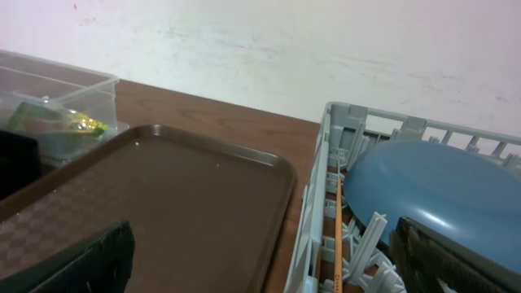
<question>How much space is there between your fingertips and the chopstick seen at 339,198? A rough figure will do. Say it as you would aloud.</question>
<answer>twenty-six centimetres</answer>
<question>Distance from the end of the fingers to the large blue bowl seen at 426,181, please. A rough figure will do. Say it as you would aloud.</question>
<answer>twenty-four centimetres</answer>
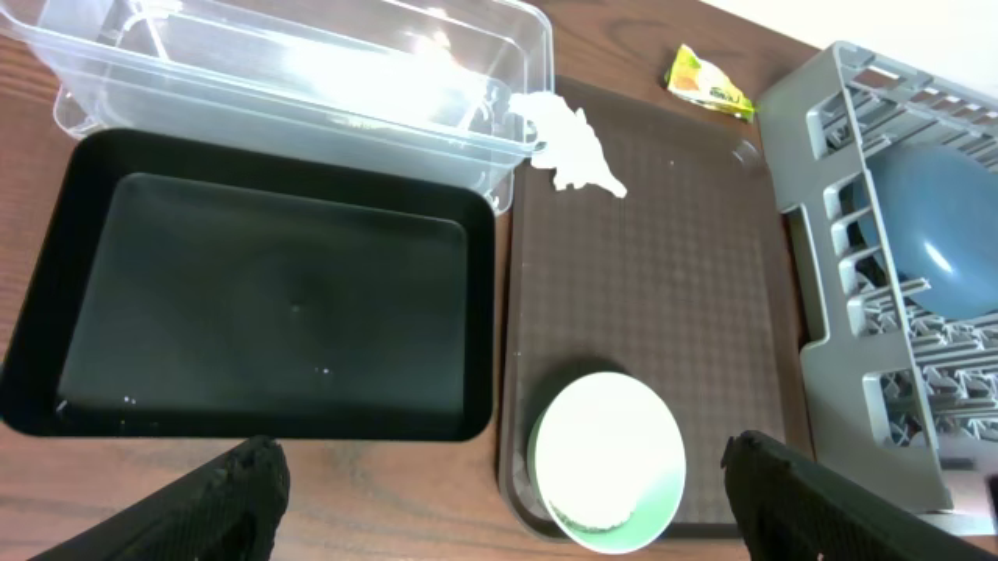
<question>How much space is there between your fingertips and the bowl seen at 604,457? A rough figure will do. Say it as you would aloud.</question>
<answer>thirty-two centimetres</answer>
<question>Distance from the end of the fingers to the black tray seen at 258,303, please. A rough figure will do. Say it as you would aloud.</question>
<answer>thirty centimetres</answer>
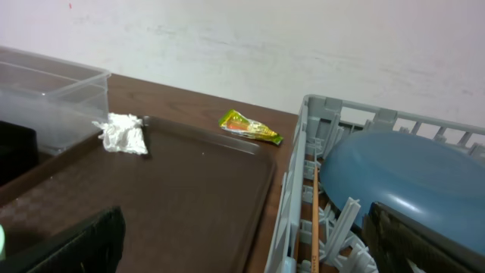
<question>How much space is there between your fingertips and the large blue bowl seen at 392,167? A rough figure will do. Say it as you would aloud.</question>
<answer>twenty-three centimetres</answer>
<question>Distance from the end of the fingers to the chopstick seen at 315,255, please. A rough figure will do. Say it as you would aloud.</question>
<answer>nineteen centimetres</answer>
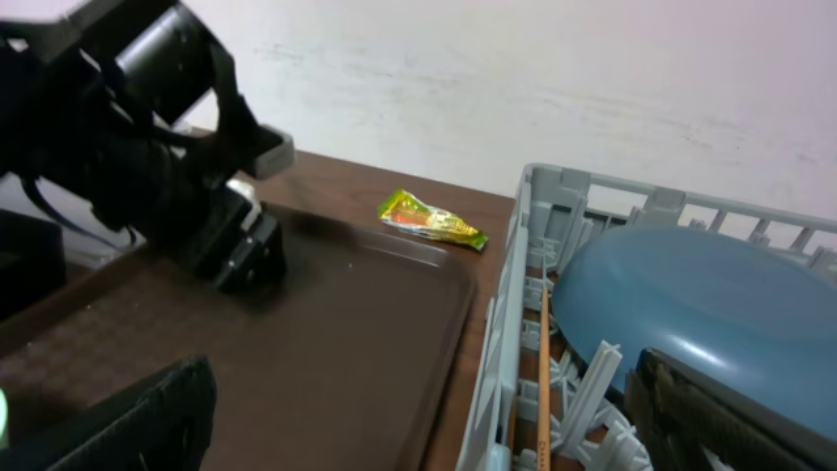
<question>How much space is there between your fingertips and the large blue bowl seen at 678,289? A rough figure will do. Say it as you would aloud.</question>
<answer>twenty-three centimetres</answer>
